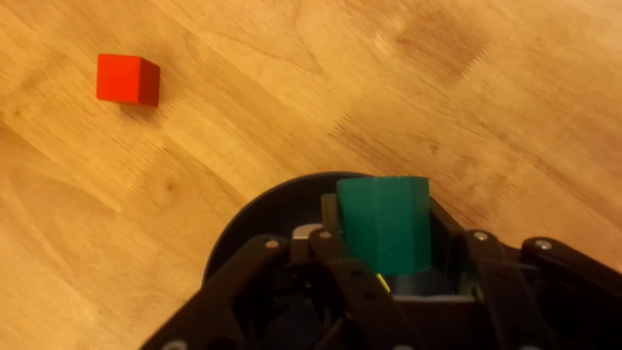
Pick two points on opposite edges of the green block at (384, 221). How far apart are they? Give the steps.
Real size ~ 3.8 cm
Edges: (382, 177), (388, 275)
Size in pixels = sqrt((388 - 382)**2 + (275 - 177)**2) = 98 px
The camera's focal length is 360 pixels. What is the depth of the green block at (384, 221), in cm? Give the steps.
Distance = focal length * real size / size in pixels = 360 * 3.8 / 98 = 14.0 cm
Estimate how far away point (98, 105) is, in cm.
29.1
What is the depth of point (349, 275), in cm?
9.6
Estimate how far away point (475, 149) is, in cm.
26.9
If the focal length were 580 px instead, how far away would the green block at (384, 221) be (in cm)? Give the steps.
Distance = focal length * real size / size in pixels = 580 * 3.8 / 98 = 22.5 cm
